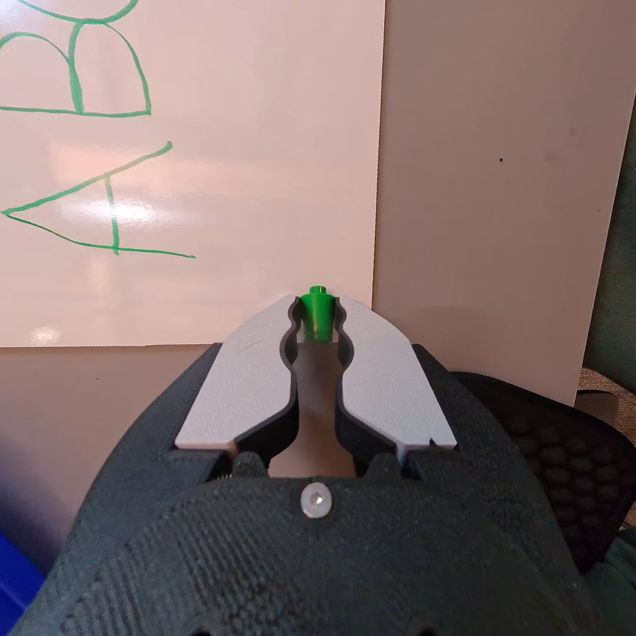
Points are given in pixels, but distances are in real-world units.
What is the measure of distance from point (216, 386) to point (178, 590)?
0.044m

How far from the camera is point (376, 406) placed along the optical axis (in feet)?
0.238

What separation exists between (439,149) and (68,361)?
22.8 centimetres

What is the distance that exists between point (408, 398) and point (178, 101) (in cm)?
16.5

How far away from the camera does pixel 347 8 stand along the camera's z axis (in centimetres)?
13.0

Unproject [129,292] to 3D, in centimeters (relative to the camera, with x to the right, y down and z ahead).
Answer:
(-9.8, -1.3, 13.8)

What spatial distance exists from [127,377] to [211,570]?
135mm

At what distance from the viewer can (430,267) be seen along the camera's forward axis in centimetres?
15.5

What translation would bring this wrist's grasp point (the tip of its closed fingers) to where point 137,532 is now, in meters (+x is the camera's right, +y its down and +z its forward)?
(-0.031, 0.045, -0.099)

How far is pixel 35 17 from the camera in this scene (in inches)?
4.58

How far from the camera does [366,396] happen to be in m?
0.076

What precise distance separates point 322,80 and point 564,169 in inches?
5.77

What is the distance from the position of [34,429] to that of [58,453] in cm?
1.8

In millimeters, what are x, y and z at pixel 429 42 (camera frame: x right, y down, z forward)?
(57, -141, 137)

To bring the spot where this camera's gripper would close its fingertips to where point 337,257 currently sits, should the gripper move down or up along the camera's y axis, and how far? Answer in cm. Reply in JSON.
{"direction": "up", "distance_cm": 2.5}

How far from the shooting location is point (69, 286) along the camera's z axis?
134 mm

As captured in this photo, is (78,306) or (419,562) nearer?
(419,562)

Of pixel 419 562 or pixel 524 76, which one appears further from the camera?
pixel 524 76

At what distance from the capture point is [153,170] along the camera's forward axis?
131 mm

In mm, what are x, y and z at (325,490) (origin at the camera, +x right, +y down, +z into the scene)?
(1, 34, 52)

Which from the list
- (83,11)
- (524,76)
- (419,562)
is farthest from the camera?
(524,76)

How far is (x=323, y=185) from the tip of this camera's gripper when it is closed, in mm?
62

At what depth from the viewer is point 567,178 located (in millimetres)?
156

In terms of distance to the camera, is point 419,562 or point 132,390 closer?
point 419,562

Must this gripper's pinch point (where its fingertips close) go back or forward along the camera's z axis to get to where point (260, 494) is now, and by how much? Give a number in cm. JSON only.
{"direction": "back", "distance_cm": 9.4}

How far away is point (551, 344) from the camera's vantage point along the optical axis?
6.76 inches

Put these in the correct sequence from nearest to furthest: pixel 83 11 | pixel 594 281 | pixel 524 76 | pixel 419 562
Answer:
pixel 419 562
pixel 83 11
pixel 524 76
pixel 594 281
